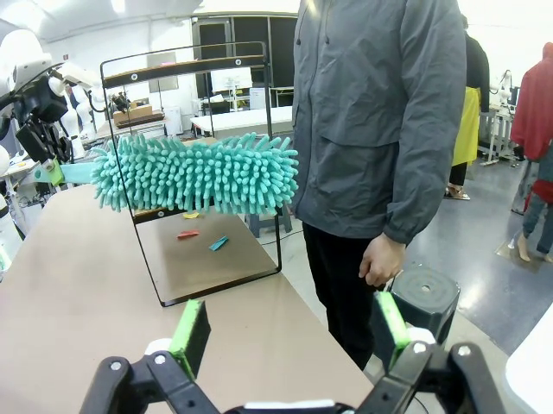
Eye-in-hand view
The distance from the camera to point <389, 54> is 0.471 m.
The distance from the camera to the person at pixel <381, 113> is 0.529 m.
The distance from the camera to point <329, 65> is 0.547 m.
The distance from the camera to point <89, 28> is 4.233 m.
